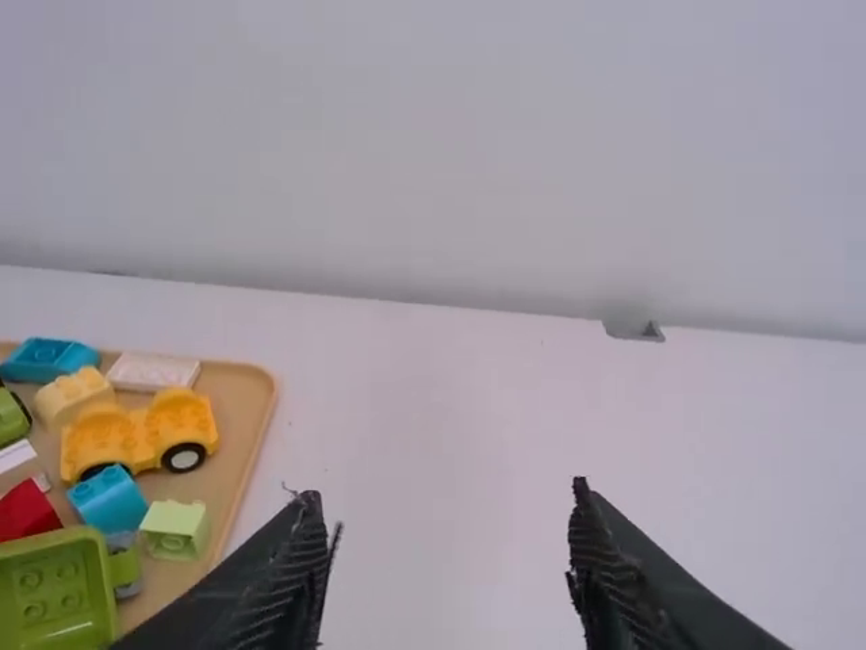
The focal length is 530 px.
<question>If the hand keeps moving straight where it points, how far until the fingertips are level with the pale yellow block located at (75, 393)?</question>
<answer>About 10.1 inches along the axis.</answer>
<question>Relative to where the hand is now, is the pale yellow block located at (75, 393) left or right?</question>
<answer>Pretty sure it's left.</answer>
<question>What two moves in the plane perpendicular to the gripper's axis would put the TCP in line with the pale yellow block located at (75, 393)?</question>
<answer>The gripper should go 10.8 inches to the left and 5.5 inches down.</answer>
